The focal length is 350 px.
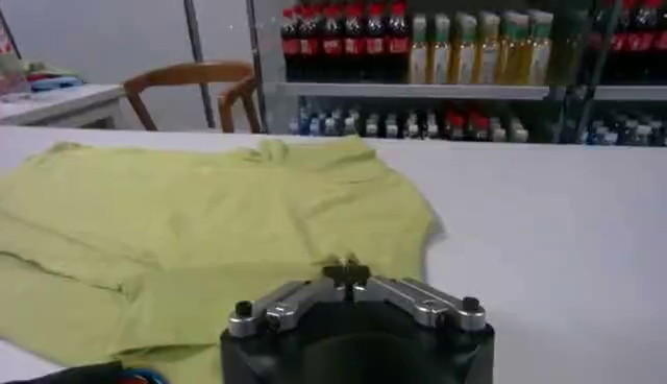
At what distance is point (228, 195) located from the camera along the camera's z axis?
35.9 centimetres

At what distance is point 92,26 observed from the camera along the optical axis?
192.0 cm

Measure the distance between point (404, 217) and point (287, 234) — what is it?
104mm

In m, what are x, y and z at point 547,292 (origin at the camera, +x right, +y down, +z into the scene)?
(0.139, 0.062, 0.226)

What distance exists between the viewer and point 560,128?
1031 mm

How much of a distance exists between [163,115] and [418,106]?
1.527m

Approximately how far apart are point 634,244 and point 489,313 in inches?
5.95

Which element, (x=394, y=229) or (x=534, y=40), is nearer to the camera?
(x=394, y=229)

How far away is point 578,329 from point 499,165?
0.239 m

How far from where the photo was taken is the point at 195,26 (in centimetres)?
176.8

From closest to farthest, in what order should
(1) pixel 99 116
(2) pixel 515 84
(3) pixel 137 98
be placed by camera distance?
(1) pixel 99 116 → (2) pixel 515 84 → (3) pixel 137 98

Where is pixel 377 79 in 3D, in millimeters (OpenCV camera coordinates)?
(136, -401, 1166)

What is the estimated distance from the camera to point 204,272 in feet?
0.828

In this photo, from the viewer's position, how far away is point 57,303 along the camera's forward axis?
0.756ft

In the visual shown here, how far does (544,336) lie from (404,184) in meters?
0.195

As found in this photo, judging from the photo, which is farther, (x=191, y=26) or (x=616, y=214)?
(x=191, y=26)

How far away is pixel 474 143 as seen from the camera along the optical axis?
0.468 m

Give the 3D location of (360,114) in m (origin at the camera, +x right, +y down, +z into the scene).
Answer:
(0.088, -0.330, 1.356)

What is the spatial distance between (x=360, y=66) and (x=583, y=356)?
1.159m

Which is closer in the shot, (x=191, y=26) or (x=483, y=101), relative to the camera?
(x=483, y=101)

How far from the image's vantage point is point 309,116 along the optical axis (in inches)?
54.66

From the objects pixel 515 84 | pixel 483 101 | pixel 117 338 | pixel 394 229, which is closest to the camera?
pixel 117 338

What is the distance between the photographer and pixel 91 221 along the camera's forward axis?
32.2cm
